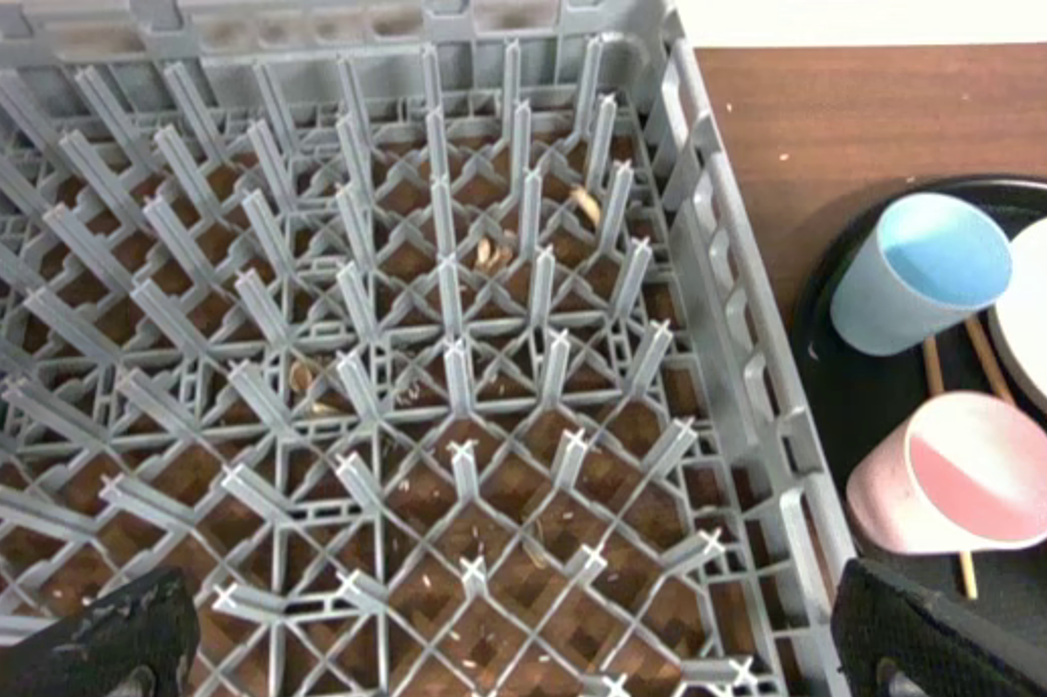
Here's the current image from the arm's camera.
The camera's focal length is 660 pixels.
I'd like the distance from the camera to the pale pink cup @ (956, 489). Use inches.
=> The range from the camera to the pale pink cup @ (956, 489) is 13.5 inches.
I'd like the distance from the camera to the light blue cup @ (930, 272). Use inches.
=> The range from the camera to the light blue cup @ (930, 272) is 15.5 inches.
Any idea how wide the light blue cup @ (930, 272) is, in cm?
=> In reality, the light blue cup @ (930, 272) is 6.8 centimetres wide.
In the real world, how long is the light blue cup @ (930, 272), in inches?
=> From one end to the other, the light blue cup @ (930, 272) is roughly 3.9 inches.
